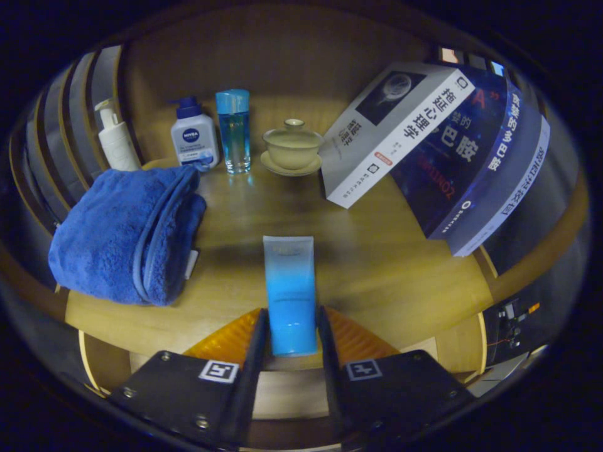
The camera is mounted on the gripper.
Find a wooden counter. Give the pixel, then the depth in inches. Don't guess: give unknown if it isn't shown.
(384, 263), 7.5 in

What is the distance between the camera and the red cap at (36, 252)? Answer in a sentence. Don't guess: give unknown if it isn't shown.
unknown

Give the pixel coordinates of a folded blue towel. Don't guess: give unknown if it isn't shown.
(130, 235)

From this vantage point, how far off is the lidded cup? Answer in a sentence. Don't guess: give unknown if it isn't shown.
The distance from the camera to the lidded cup is 9.0 in.

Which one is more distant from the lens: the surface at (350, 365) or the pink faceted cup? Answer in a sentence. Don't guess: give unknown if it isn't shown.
unknown

